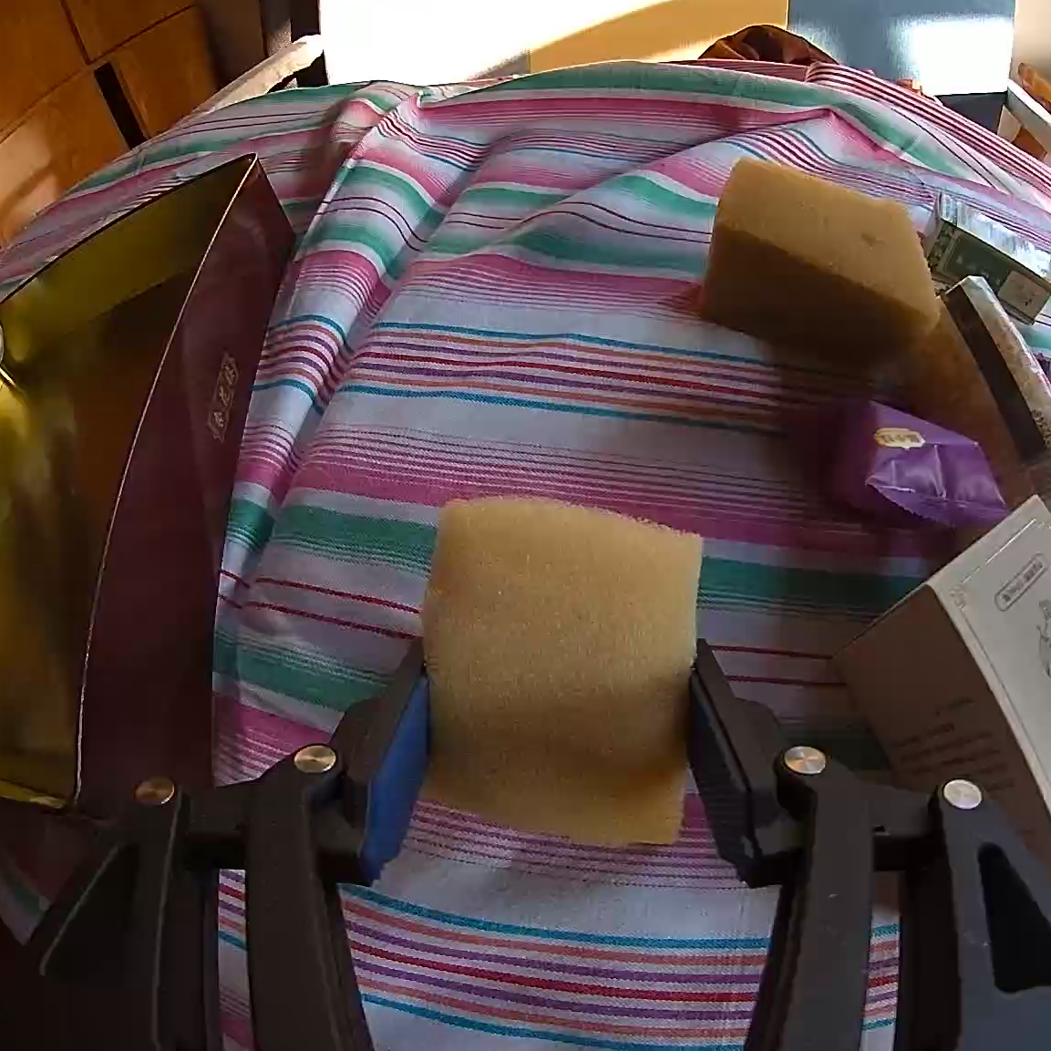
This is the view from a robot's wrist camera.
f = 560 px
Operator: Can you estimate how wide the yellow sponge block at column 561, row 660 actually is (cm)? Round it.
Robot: around 5 cm
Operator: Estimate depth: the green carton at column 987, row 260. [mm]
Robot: around 188 mm
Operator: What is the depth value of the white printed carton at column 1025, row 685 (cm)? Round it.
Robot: around 8 cm
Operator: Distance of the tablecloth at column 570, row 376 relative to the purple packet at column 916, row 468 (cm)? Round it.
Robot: around 11 cm
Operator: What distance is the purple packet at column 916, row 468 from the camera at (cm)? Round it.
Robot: around 12 cm
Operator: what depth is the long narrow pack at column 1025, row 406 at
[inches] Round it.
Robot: around 5 in
